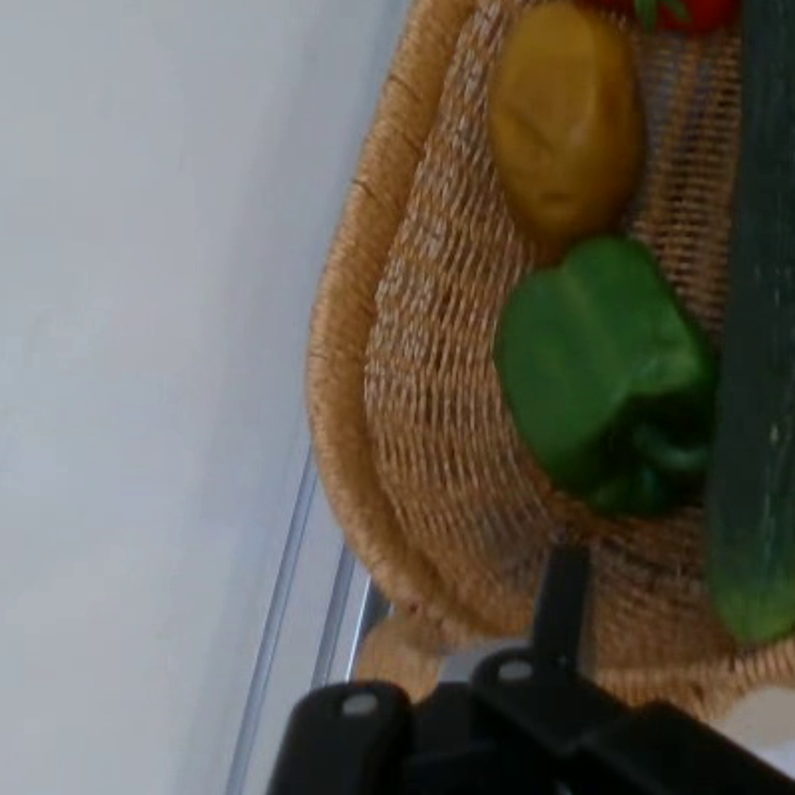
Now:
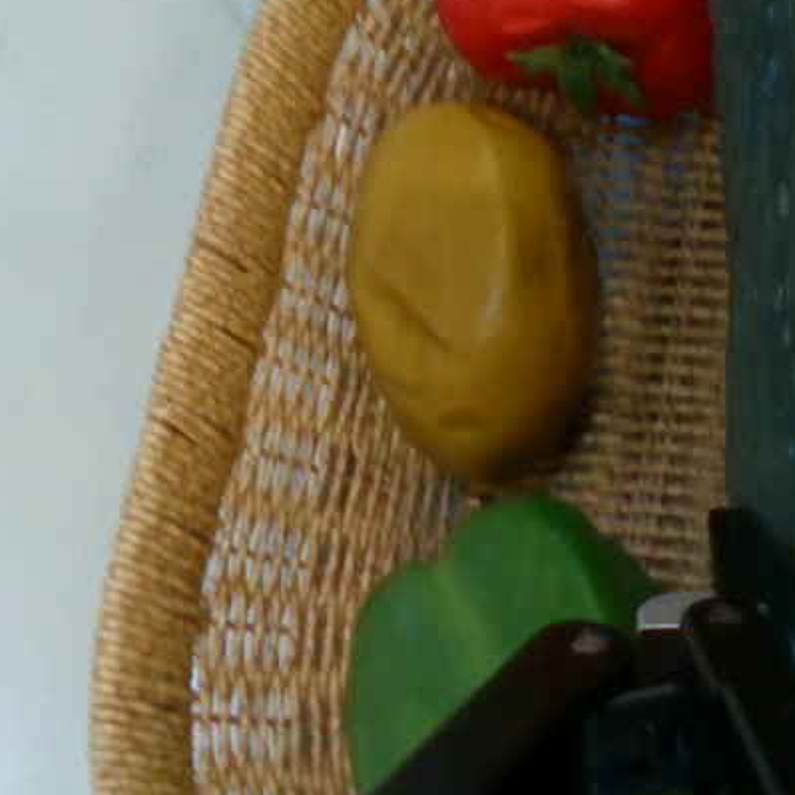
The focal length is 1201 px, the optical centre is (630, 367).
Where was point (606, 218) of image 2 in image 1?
[655, 97]
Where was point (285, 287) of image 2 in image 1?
[440, 118]
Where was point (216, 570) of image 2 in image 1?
[383, 288]
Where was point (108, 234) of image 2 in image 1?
[289, 102]
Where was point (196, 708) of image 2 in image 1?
[367, 367]
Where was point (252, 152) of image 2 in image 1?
[430, 26]
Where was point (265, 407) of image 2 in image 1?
[421, 193]
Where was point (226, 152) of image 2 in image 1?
[414, 23]
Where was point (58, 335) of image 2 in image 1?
[252, 166]
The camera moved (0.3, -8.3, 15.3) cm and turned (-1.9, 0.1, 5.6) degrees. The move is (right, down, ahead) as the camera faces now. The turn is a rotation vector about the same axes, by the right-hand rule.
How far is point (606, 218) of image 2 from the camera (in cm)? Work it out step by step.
Match in image 1: (655, 97)
Lens distortion: small
Corrected for the turn = (655, 97) rotated by (1.9, -0.1, -5.6) degrees = (624, 54)
Shift in y = 54 − 218 = -164 px
Pixels from centre = 54 − 367 = -313 px
Depth = (focal length × move down − pixels from centre × move ahead) ÷ shift = (1201 × (-8.3) − (-313) × 15.3) ÷ (-164) = (-9968.3 − (-4788.9)) ÷ (-164) = -5179.4 ÷ (-164) = 31.6 cm
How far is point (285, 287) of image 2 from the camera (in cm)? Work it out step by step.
Match in image 1: (440, 118)
Lens distortion: small
Corrected for the turn = (440, 118) rotated by (1.9, -0.1, -5.6) degrees = (411, 96)
Shift in y = 96 − 287 = -191 px
Pixels from centre = 96 − 367 = -271 px
Depth = (focal length × move down − pixels from centre × move ahead) ÷ shift = (1201 × (-8.3) − (-271) × 15.3) ÷ (-191) = (-9968.3 − (-4146.3)) ÷ (-191) = -5822 ÷ (-191) = 30.5 cm
